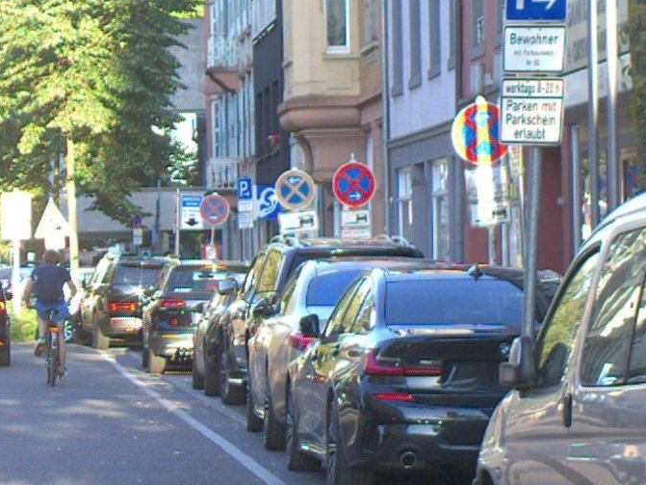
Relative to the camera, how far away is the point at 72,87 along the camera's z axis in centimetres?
7232

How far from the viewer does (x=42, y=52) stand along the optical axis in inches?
2859

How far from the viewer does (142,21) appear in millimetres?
71104

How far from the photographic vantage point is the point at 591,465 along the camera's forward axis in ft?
38.1

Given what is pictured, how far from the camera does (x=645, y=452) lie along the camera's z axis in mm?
10657

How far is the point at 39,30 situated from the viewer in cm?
7000

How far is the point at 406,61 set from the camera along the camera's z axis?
58785mm

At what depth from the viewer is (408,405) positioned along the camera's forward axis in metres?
19.3

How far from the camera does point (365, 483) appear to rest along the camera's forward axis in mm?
19925
